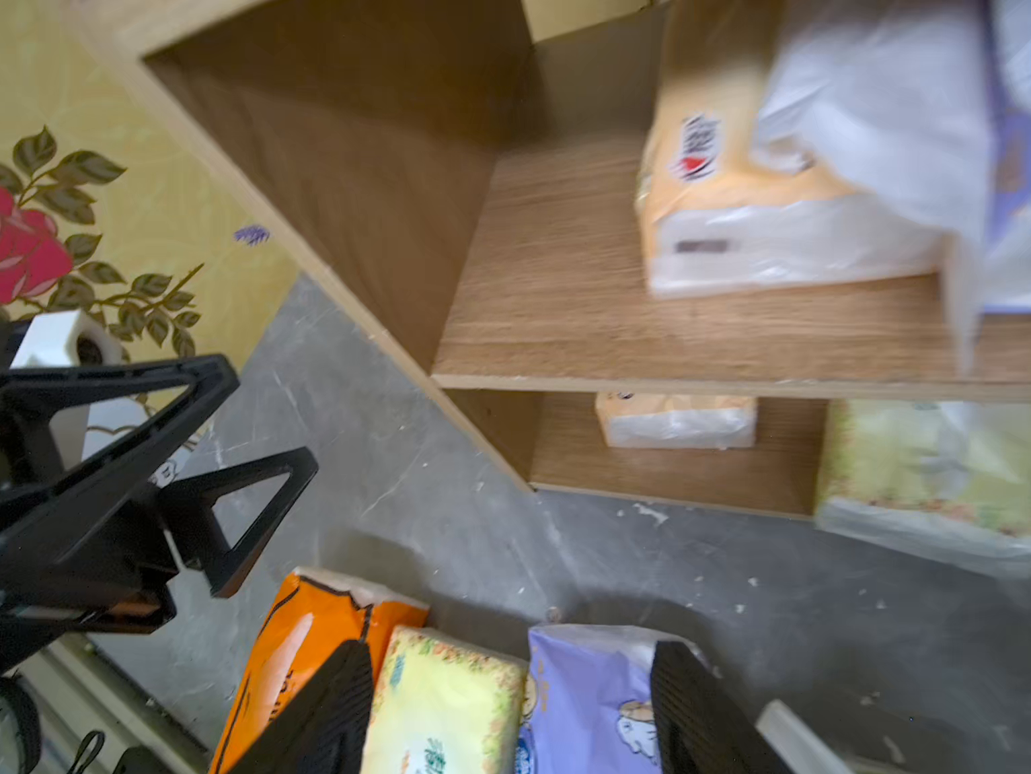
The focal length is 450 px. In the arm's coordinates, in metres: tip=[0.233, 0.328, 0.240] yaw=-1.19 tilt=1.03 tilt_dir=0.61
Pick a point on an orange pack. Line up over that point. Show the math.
Orange pack: pixel (330, 607)
Where the gripper would land: (627, 681)
Error right in the picture ≈ -0.186 m
Error up in the picture ≈ 0.040 m
Picture right, in the arm's axes = (cos(yaw), sin(yaw)) = (cos(-1.19), sin(-1.19)) = (0.372, -0.928)
Picture up, in the arm's axes = (-sin(yaw), cos(yaw)) = (0.928, 0.372)
Move = error right * picture right + error up * picture up = -0.186 * (0.372, -0.928) + 0.040 * (0.928, 0.372) = (-0.032, 0.187) m
New position = tip + move = (0.233, 0.328) + (-0.032, 0.187) = (0.201, 0.515) m
Distance to move = sqrt((-0.032)^2 + 0.187^2) = 0.190 m
Already lined up (within 0.02 m)? 0.190 >= 0.02, so no
